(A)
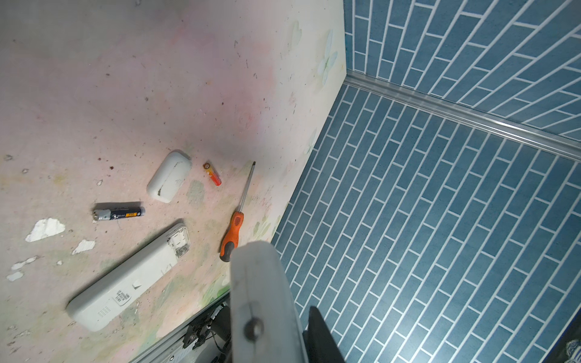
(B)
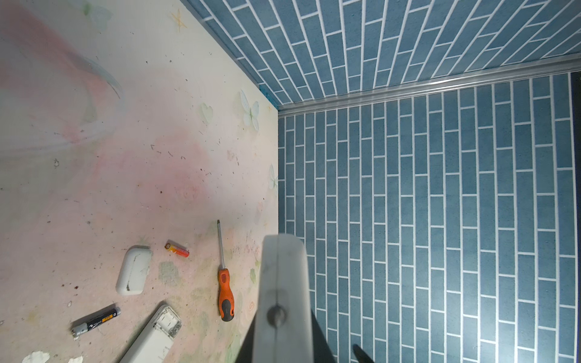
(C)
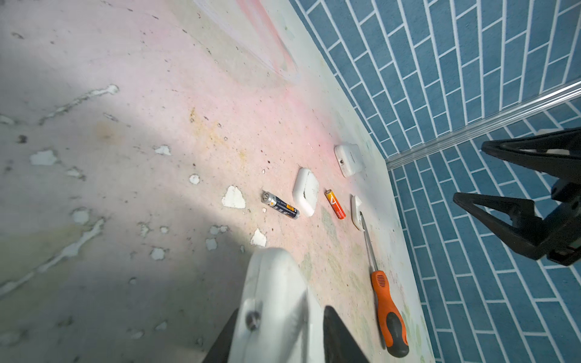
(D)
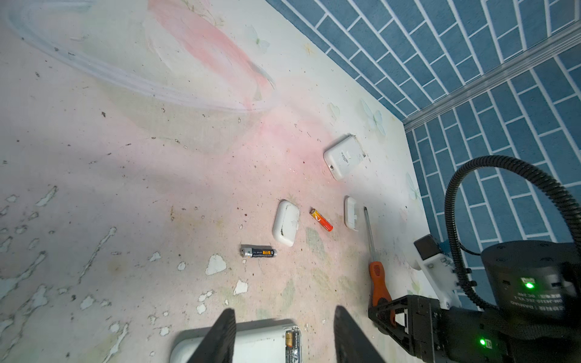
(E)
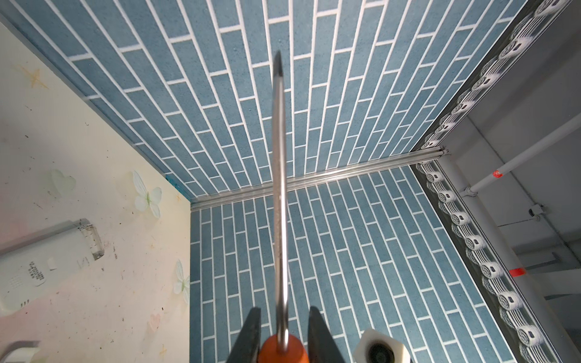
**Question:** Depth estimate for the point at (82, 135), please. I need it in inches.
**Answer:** Around 13.3 inches.

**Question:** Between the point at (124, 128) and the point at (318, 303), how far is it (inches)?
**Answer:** About 25.9 inches apart.

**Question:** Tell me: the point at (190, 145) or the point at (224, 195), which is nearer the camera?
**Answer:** It's the point at (190, 145).

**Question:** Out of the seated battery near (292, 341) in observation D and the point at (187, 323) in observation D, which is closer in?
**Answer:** I'd say the point at (187, 323) in observation D.

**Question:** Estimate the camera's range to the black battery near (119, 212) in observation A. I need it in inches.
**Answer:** Depth: 7.7 inches.

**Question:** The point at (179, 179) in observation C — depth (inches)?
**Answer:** Close to 5.0 inches.

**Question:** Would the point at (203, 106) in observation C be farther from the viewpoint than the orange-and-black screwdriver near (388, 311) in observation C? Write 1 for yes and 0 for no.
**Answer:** 0

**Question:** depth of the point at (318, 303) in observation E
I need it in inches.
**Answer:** Estimated at 24.0 inches.

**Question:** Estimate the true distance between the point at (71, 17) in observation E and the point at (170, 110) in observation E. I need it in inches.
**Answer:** I'd say 6.8 inches.

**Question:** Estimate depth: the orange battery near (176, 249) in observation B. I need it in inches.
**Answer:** The depth is 12.8 inches.

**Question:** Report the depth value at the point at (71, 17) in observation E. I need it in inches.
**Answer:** Somewhere near 11.4 inches.

